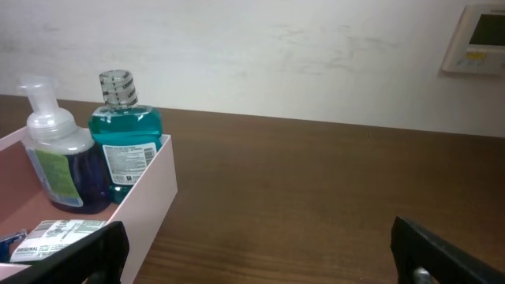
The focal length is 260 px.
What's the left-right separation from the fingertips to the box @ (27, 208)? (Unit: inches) 11.4 inches left
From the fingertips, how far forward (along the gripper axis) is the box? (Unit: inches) approximately 7.4 inches
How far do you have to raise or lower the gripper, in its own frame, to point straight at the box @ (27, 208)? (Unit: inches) 5.7 inches down
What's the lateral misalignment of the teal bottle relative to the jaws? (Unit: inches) 5.5 inches left
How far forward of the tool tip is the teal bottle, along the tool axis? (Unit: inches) approximately 7.4 inches
